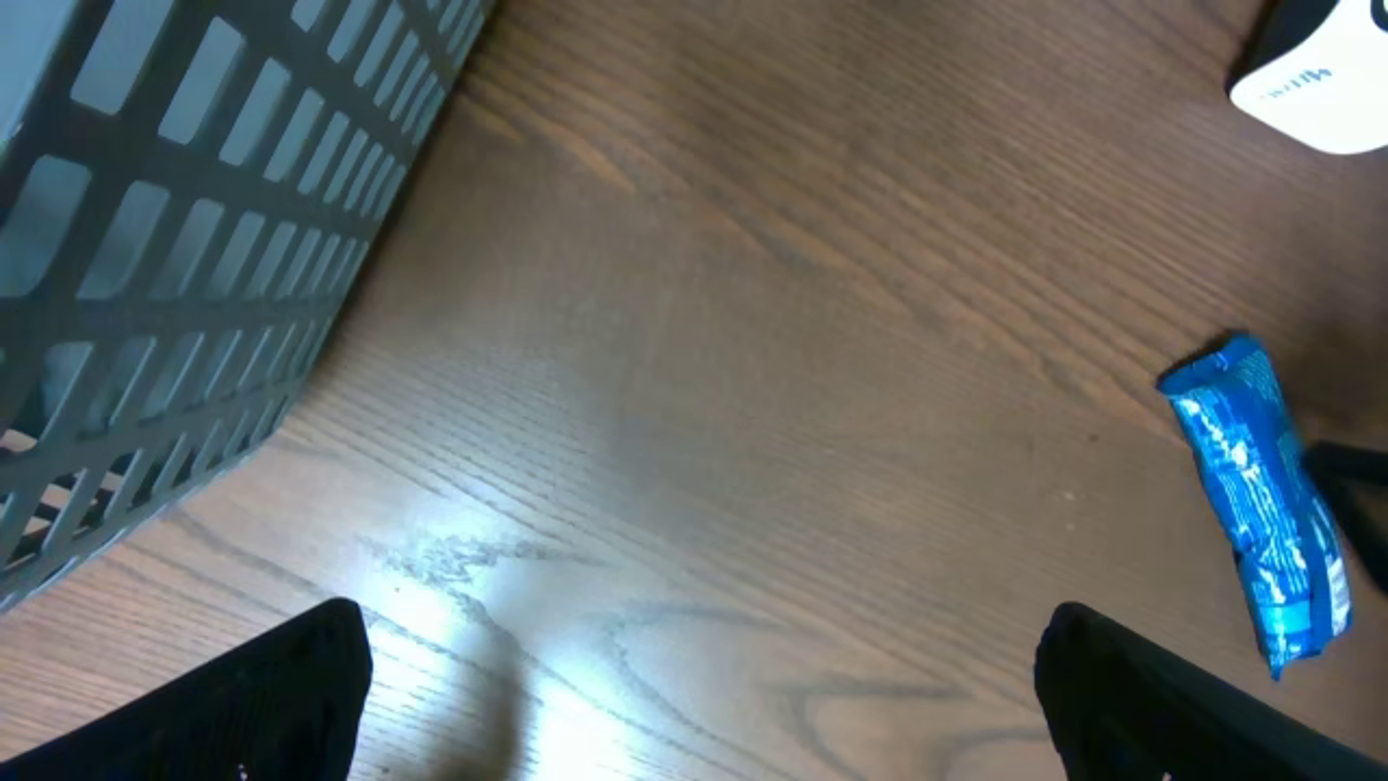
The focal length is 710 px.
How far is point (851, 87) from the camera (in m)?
0.367
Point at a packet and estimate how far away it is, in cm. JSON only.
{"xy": [1263, 504], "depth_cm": 39.1}
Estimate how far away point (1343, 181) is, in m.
0.406
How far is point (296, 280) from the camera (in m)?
0.246
